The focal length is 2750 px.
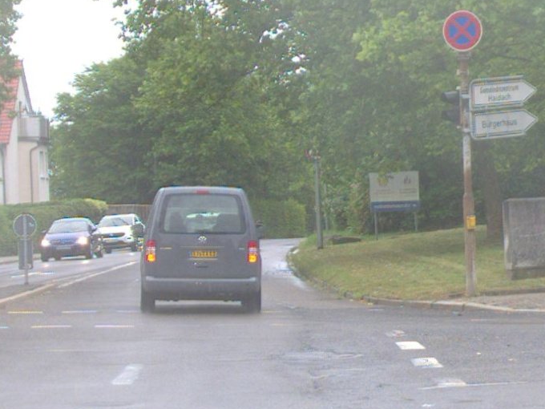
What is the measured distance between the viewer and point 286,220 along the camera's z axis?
3860cm

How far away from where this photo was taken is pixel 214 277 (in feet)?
127

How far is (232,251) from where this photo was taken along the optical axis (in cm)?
3867

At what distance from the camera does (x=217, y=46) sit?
65811 mm

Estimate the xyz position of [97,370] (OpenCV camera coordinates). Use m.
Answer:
(-1.76, 1.65, 27.61)

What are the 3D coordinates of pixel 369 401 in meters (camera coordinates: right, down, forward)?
(0.80, 1.60, 22.50)

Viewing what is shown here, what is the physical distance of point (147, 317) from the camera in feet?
129

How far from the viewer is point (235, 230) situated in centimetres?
3868

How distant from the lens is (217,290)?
3858 cm

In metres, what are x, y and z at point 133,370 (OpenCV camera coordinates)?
(-1.40, 1.66, 27.68)

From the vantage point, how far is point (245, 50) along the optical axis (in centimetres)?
6163

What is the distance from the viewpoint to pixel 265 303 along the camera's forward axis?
3935cm
